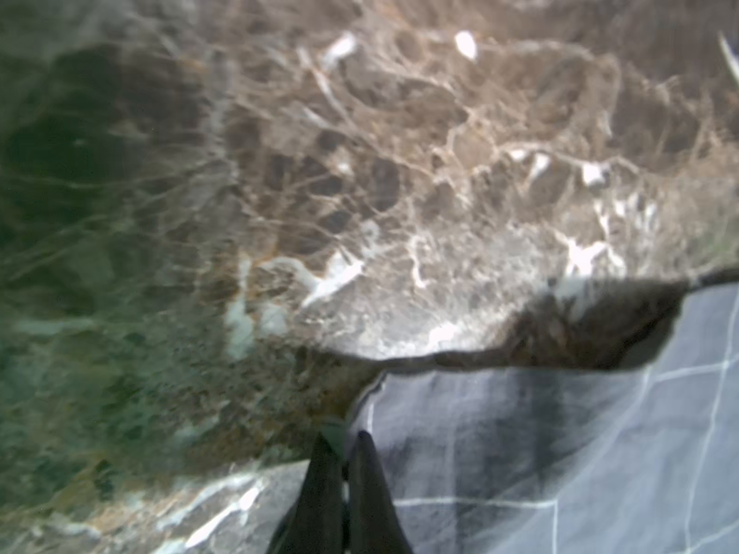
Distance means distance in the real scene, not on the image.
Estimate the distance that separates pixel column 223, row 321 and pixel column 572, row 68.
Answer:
0.124 m
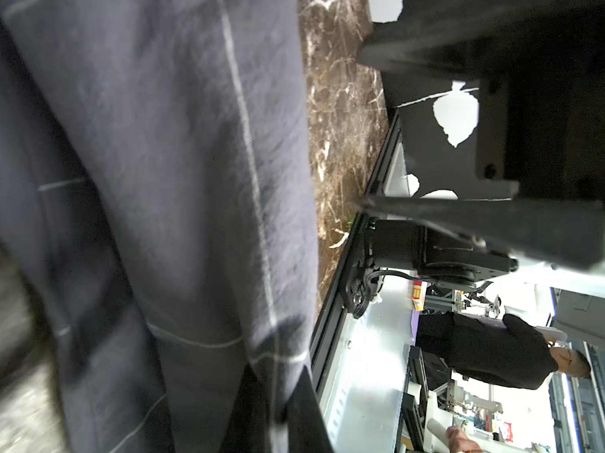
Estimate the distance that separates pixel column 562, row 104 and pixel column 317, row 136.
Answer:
0.189 m
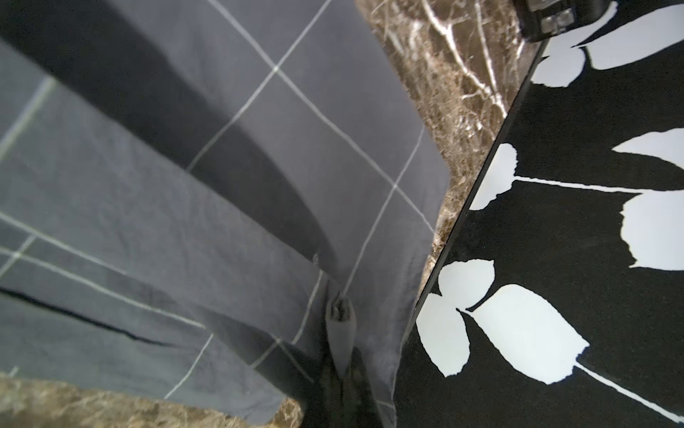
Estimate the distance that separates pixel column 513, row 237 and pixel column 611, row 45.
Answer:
0.277 m
